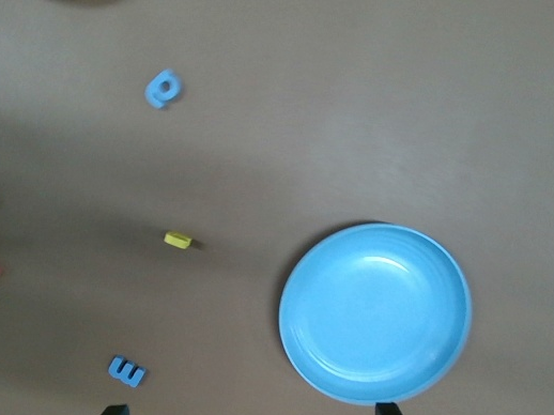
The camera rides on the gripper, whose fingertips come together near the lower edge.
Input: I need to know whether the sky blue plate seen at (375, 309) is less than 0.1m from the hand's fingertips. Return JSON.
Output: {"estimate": false}
